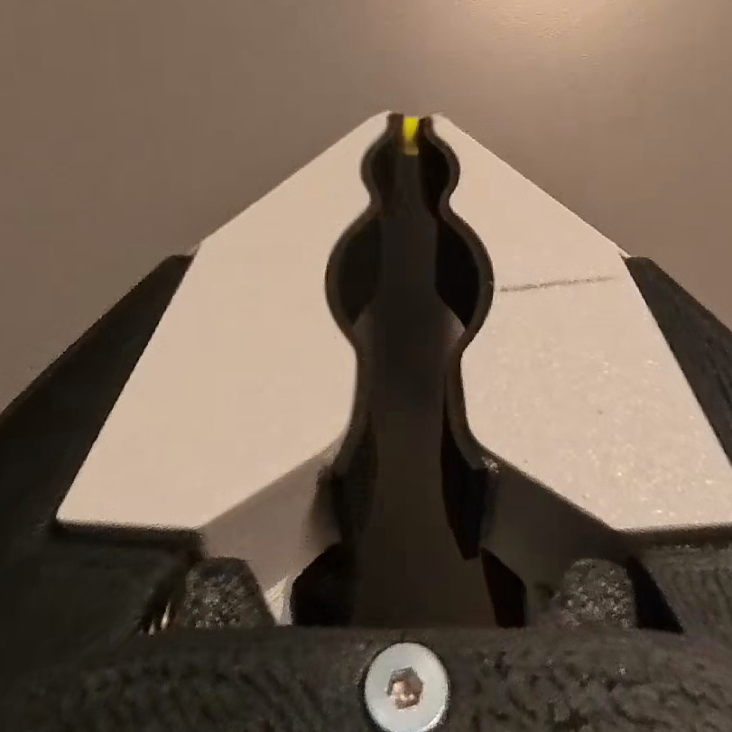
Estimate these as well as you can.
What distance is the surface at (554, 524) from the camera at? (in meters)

0.071 meters.

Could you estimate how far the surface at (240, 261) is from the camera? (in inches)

3.8 inches.

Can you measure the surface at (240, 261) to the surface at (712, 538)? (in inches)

2.4 inches.

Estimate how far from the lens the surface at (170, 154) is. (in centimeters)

14.7 centimeters.

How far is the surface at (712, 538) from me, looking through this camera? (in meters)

0.068 meters.

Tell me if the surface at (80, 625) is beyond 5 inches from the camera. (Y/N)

N.

